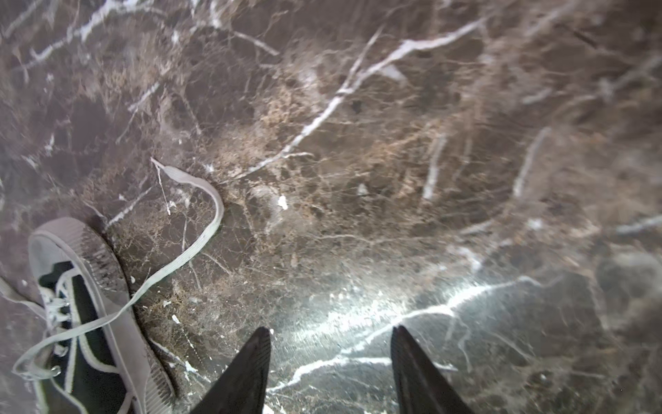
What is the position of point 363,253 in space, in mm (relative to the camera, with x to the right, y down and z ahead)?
(27, 34, 184)

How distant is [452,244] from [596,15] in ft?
0.457

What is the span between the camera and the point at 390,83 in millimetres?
158

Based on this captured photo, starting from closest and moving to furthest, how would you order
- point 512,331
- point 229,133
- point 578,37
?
point 578,37 < point 512,331 < point 229,133

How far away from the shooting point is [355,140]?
0.171 metres

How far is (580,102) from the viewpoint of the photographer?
0.433ft

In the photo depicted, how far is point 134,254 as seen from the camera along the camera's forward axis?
260mm

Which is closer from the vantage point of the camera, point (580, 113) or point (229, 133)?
point (580, 113)

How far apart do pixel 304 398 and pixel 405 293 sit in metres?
0.147

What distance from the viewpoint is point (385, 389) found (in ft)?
0.652

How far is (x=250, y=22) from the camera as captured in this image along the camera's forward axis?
178 millimetres

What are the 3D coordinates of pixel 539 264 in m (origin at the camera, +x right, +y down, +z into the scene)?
(0.137, 0.034, 0.151)

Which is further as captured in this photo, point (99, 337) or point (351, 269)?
point (99, 337)

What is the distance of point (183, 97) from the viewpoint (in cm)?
20.6

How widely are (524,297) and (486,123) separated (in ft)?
0.368

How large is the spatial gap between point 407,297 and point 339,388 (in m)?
0.107

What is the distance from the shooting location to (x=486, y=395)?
17.5 cm

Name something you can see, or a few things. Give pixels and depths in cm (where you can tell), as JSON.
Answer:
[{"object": "shoe", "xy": [90, 323], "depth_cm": 23.0}, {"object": "lace", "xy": [200, 247]}]
